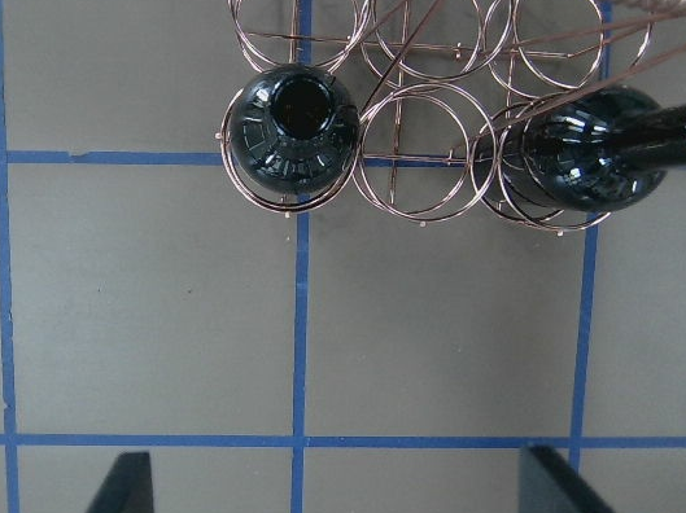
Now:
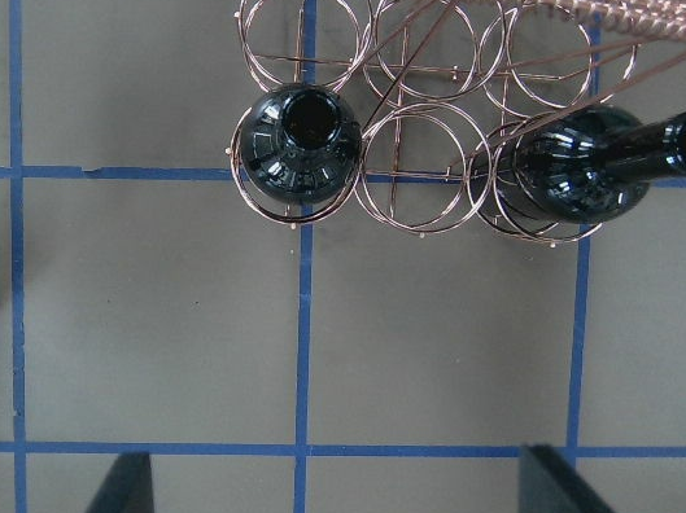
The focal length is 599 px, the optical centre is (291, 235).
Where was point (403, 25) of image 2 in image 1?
[404, 0]
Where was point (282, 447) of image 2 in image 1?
[278, 438]
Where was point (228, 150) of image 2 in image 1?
[218, 135]
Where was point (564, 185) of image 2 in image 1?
[575, 172]
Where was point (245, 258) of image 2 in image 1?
[240, 246]
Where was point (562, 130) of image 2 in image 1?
[573, 113]
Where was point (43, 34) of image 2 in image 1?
[25, 11]
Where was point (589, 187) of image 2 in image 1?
[601, 174]
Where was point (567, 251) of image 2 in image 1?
[574, 240]
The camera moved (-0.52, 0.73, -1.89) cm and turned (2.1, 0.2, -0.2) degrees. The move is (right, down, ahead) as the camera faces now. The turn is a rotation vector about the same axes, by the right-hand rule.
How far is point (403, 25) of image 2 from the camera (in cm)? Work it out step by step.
Same point in image 1: (404, 0)
Lens distortion: small
Without the rotation = (404, 0) rotated by (-2.1, -0.2, 0.2) degrees = (401, 26)
Parallax in x = 401 - 403 = -2 px, too small to triangulate
Depth by eye ≈ 49.4 cm
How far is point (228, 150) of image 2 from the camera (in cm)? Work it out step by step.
Same point in image 1: (218, 135)
Lens distortion: small
Without the rotation = (218, 135) rotated by (-2.1, -0.2, 0.2) degrees = (217, 157)
Parallax in x = 217 - 228 = -11 px
Pixels from centre = 217 - 291 = -74 px
Depth = (focal length · move right - pixels from centre · move ahead) / parallax = (599 · (-0.52) - (-74) · (-1.89)) / (-11) = (-311.48 - 139.86) / (-11) = -451.34 / (-11) = 41.0 cm
